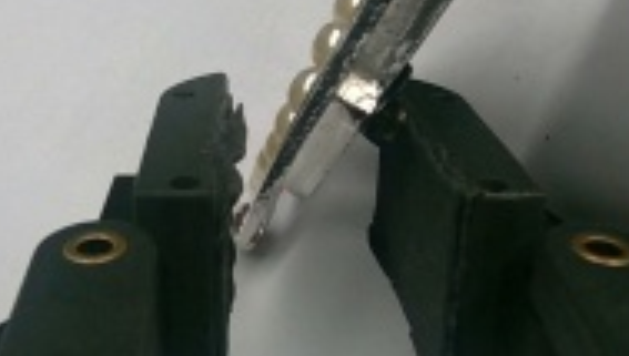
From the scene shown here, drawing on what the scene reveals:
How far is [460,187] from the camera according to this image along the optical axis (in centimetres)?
8.2

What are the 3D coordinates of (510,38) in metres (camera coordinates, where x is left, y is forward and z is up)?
(-0.059, 0.225, 0.043)

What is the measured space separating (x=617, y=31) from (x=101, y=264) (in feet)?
0.651

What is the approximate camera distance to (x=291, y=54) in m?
0.223

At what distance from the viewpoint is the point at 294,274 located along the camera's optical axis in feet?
0.570

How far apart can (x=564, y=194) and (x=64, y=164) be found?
133 millimetres

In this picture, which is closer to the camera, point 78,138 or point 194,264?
point 194,264

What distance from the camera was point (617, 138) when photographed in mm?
199

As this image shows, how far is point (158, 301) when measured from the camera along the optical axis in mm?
71

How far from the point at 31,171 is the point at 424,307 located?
0.139m

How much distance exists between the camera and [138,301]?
0.221 feet

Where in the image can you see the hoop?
(387, 21)

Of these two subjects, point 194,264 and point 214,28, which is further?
point 214,28

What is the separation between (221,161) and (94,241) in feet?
0.070

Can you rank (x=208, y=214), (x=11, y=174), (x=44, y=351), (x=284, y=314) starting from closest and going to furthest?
(x=44, y=351) → (x=208, y=214) → (x=284, y=314) → (x=11, y=174)

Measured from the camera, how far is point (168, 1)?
241 millimetres

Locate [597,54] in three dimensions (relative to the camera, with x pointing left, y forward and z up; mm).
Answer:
(-83, 219, 36)

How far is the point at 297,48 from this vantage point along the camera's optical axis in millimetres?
225
